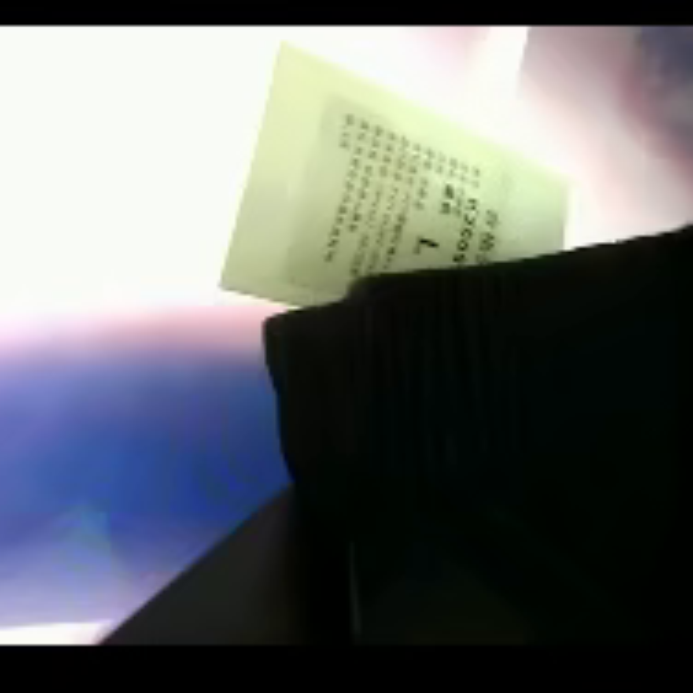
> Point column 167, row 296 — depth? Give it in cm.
about 17cm
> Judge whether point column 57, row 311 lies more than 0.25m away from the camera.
no
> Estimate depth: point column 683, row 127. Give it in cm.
about 27cm
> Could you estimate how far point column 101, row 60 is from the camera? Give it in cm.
about 15cm
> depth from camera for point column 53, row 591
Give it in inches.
about 6in
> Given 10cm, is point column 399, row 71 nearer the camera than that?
no
